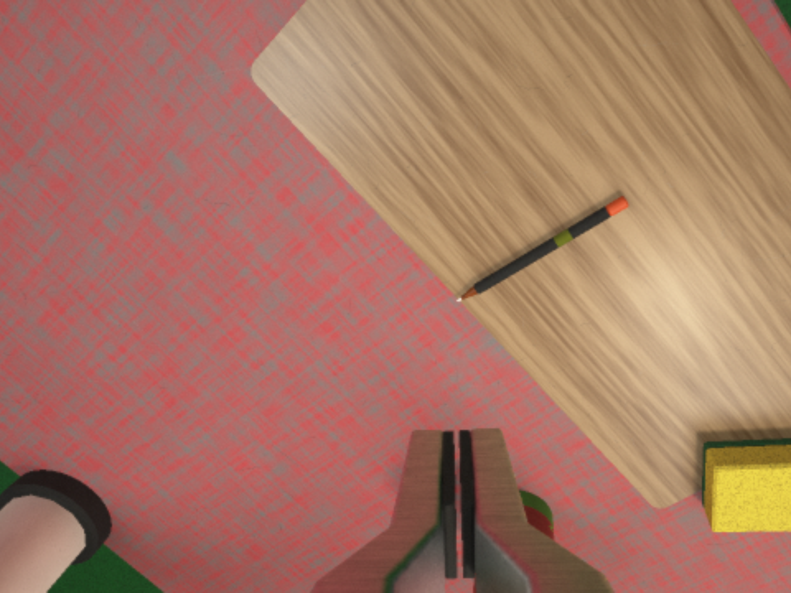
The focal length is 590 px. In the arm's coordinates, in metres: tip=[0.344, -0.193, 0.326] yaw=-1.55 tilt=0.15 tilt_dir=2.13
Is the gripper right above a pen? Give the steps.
Pen: at (547, 247)
Spot straight below the gripper: (502, 192)
Offset right in the image ~ 0.028 m
Offset up in the image ~ -0.033 m
Image right, in the arm's axes = (cos(yaw), sin(yaw)) = (cos(-1.55), sin(-1.55)) = (0.021, -1.000)
Image up, in the arm's axes = (-sin(yaw), cos(yaw)) = (1.000, 0.021)
Move = offset right * image right + offset up * image up = 0.028 * (0.021, -1.000) + (-0.033) * (1.000, 0.021) = (-0.032, -0.029) m
Target = tip + move = (0.344, -0.193) + (-0.032, -0.029) = (0.312, -0.222) m
Length of the move = sqrt((-0.032)**2 + (-0.029)**2) = 0.043 m
Lined up (within 0.02 m)? 0.043 >= 0.02, so no
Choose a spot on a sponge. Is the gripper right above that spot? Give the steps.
Sponge: at (780, 485)
Spot straight below the gripper: (502, 192)
Offset right in the image ~ 0.183 m
Offset up in the image ~ -0.184 m
Image right, in the arm's axes = (cos(yaw), sin(yaw)) = (cos(-1.55), sin(-1.55)) = (0.021, -1.000)
Image up, in the arm's axes = (-sin(yaw), cos(yaw)) = (1.000, 0.021)
Move = offset right * image right + offset up * image up = 0.183 * (0.021, -1.000) + (-0.184) * (1.000, 0.021) = (-0.180, -0.187) m
Target = tip + move = (0.344, -0.193) + (-0.180, -0.187) = (0.164, -0.380) m
Length of the move = sqrt((-0.180)**2 + (-0.187)**2) = 0.260 m
Lined up (within 0.02 m)? 0.260 >= 0.02, so no
